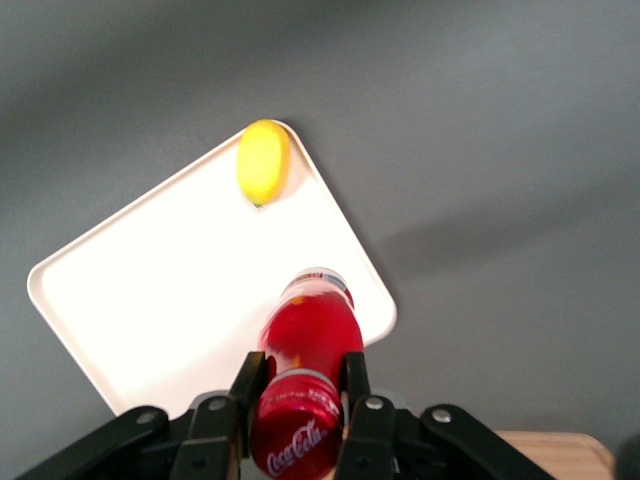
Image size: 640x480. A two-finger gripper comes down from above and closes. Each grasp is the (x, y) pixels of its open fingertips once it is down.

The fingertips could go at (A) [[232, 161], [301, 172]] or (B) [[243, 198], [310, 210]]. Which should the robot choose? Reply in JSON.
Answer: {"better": "A", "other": "slips"}

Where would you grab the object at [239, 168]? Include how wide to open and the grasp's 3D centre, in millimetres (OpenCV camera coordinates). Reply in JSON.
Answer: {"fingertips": [[233, 161], [301, 165]], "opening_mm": 68, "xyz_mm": [-55, -75, 373]}

